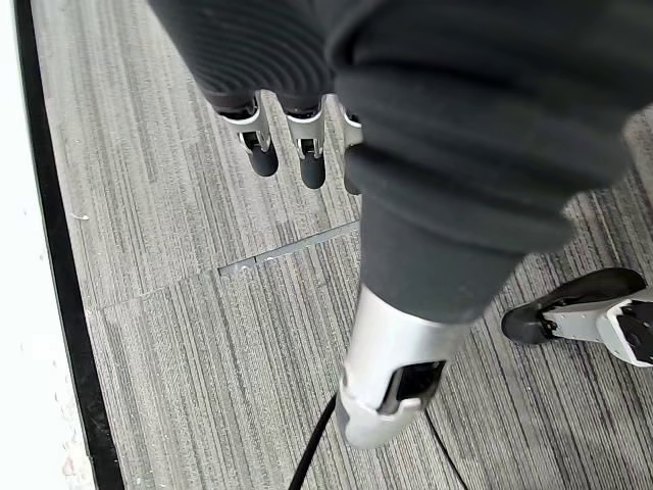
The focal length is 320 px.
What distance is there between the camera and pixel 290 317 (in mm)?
556

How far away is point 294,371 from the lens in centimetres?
54.8

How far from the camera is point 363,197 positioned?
0.065m

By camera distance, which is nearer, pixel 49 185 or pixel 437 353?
pixel 437 353

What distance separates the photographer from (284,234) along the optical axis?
0.570m

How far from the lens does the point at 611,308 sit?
0.326 metres

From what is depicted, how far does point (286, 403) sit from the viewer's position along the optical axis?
54.8cm

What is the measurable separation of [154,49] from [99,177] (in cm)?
29.2

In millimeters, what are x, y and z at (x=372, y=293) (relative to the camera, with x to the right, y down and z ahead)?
(9, 7, 74)

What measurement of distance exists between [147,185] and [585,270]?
779 mm

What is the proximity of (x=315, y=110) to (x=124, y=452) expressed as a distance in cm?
76.0

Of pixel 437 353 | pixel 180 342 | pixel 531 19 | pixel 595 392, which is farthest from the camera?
pixel 180 342

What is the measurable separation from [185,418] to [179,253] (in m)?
0.307

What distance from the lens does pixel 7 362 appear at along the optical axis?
539 mm

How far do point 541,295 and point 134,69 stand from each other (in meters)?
0.884

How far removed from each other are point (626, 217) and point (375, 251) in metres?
0.561

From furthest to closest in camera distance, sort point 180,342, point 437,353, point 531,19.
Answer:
point 180,342
point 437,353
point 531,19

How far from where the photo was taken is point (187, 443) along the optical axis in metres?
0.587

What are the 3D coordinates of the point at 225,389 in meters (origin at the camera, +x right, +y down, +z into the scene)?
(-0.194, 0.227, 0.576)

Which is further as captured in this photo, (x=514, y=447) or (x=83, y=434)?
(x=83, y=434)

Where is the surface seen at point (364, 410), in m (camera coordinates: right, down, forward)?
(0.009, 0.044, 0.095)

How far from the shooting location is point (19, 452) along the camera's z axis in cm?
51.4

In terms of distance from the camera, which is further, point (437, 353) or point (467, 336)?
point (467, 336)
